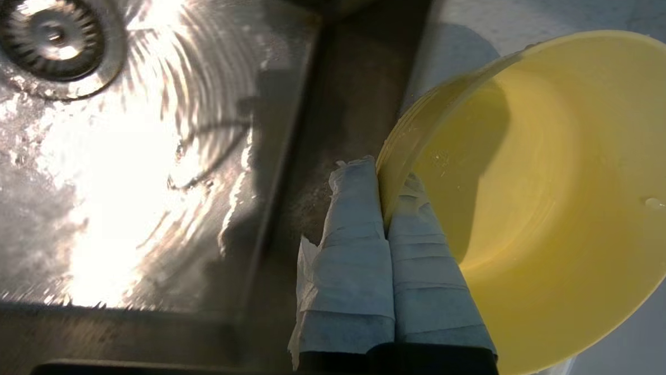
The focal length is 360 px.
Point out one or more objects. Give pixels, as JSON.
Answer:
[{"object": "basin floor", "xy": [123, 174]}, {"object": "small pale-yellow bowl", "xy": [548, 195]}]

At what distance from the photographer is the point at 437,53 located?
0.224 meters

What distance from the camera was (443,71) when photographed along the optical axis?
225mm

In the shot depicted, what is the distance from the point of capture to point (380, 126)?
27.0 centimetres

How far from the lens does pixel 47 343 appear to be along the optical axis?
1.175 feet
